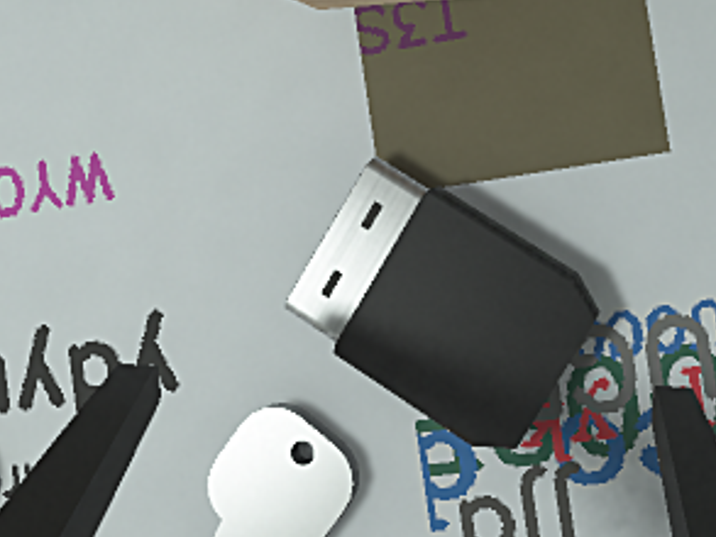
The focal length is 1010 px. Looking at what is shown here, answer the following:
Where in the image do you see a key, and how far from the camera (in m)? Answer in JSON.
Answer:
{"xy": [257, 518], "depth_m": 0.172}

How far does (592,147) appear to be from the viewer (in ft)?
0.500

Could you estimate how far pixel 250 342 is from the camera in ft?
0.568

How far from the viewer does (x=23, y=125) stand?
18.3 cm

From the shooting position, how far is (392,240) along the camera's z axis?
158 mm

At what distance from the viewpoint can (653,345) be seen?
15.2cm

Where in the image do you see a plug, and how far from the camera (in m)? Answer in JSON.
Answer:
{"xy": [443, 306], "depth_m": 0.155}
